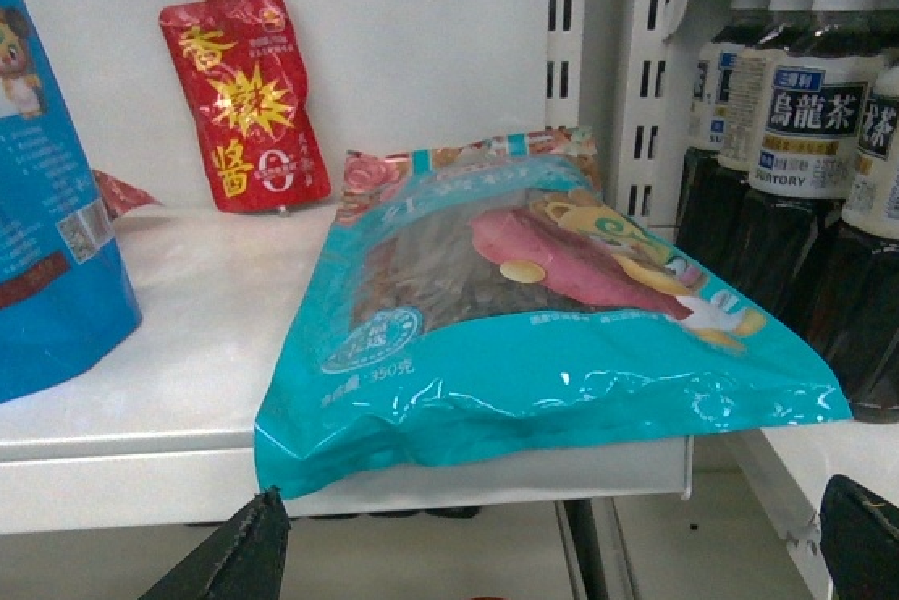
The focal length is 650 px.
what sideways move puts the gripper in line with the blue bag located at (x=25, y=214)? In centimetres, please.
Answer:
Left: 20.4 cm
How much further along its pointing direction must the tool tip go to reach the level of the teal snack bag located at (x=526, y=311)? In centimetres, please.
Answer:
Approx. 15.1 cm
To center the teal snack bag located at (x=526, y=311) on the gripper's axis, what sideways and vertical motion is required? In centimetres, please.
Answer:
Right: 0.4 cm / down: 3.6 cm
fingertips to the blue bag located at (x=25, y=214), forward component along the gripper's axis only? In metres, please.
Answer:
Approx. 0.193 m
